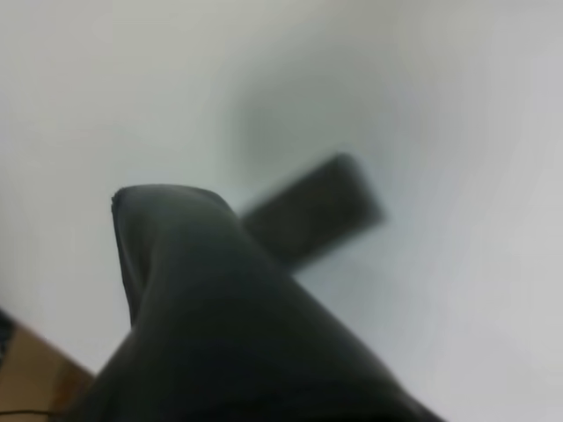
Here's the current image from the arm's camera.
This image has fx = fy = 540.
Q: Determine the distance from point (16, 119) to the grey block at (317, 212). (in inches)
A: 13.0 in.
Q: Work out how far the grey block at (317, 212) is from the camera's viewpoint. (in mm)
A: 378 mm.
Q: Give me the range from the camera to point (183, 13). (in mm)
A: 440 mm.
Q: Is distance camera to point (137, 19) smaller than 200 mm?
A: No.
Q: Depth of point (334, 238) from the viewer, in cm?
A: 37.1 cm.
